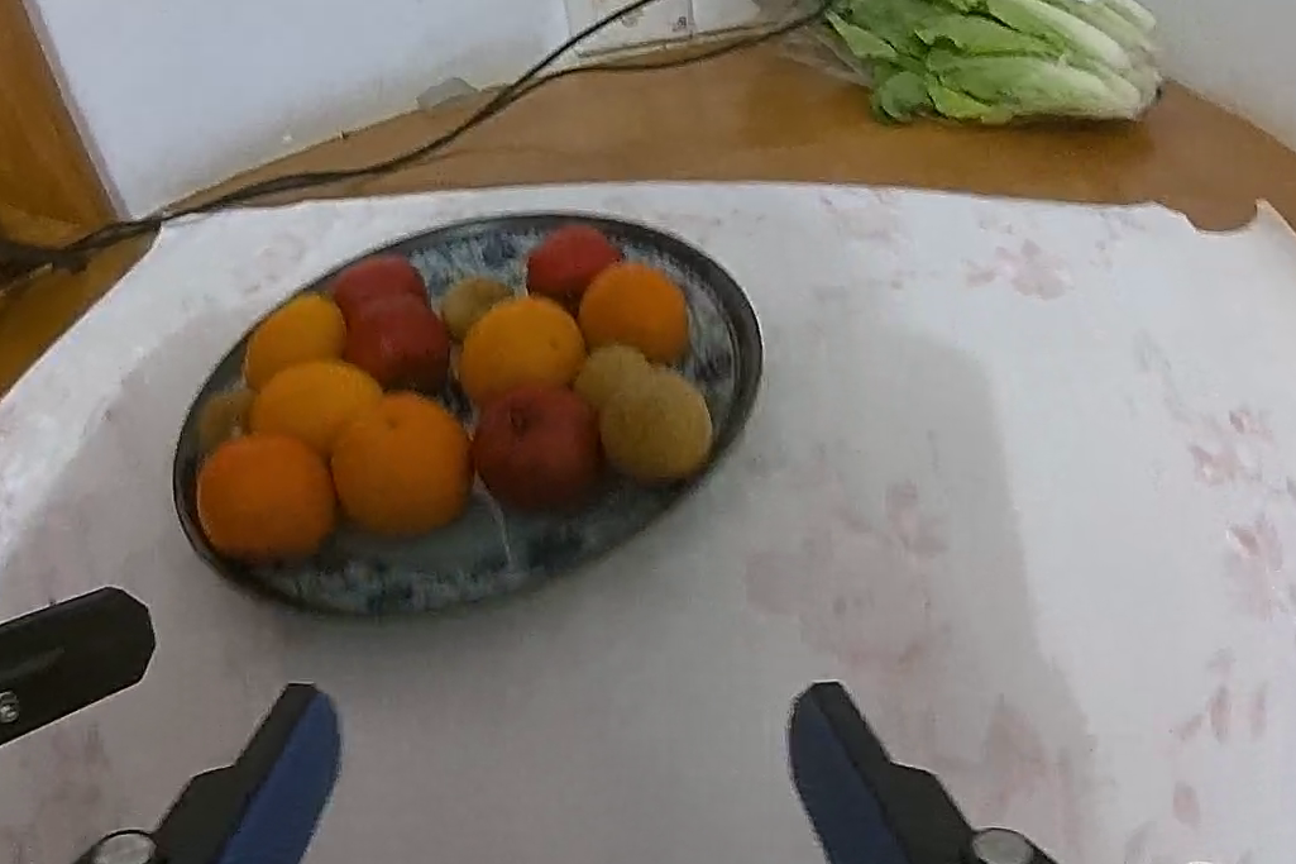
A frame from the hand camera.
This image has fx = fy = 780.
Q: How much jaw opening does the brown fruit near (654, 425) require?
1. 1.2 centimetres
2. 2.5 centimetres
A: 2.
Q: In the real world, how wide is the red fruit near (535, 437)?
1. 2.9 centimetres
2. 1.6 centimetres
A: 1.
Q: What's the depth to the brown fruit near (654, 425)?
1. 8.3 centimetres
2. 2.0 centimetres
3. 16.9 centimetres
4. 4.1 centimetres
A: 3.
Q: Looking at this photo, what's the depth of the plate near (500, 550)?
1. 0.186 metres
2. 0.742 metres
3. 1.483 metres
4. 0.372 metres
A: 1.
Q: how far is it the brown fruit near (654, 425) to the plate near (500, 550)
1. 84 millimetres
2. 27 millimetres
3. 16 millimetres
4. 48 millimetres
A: 4.
